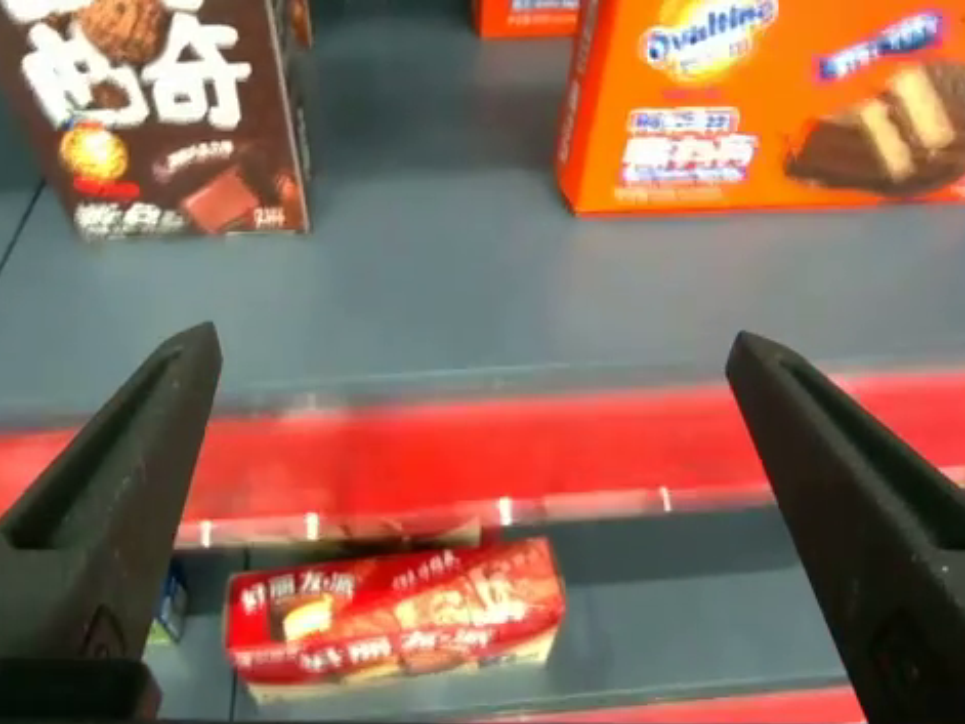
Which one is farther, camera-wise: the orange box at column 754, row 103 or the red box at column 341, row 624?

red box

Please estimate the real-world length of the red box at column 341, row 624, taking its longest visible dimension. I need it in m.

0.235

